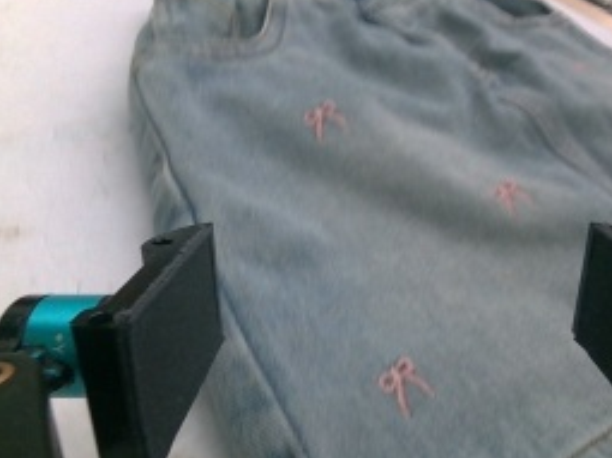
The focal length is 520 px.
1. Need to know the nearer one: point (20, 209) or point (296, 87).
A. point (296, 87) B. point (20, 209)
B.
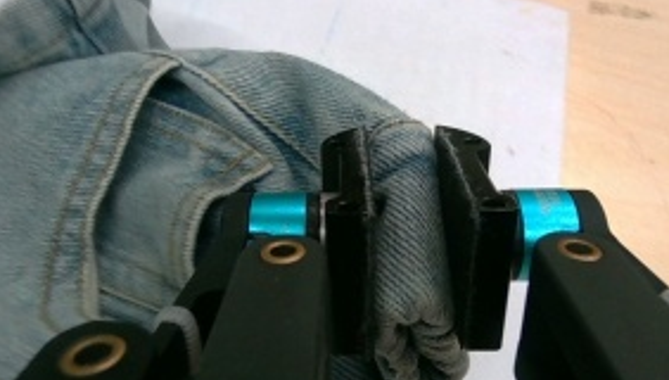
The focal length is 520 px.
2. Need to know the nearer one: point (292, 219) or point (617, 22).
A. point (617, 22) B. point (292, 219)
B.
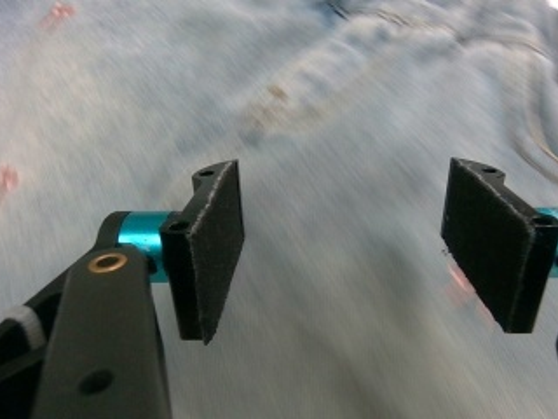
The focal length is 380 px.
3. Need to know the nearer one: point (421, 180) or point (300, 39).
A. point (421, 180) B. point (300, 39)
A.
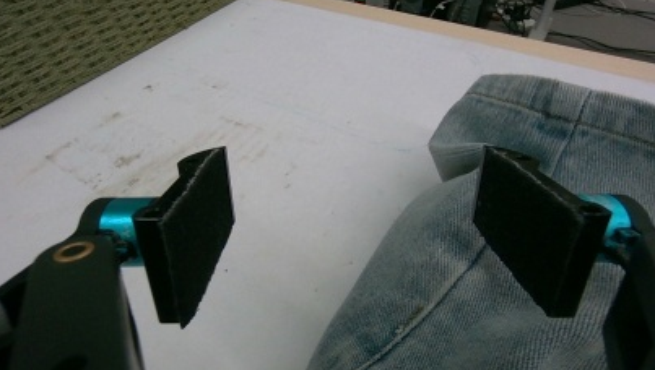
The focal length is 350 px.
4. Need to know the nearer one: point (509, 255) or point (223, 114).
A. point (509, 255) B. point (223, 114)
A.
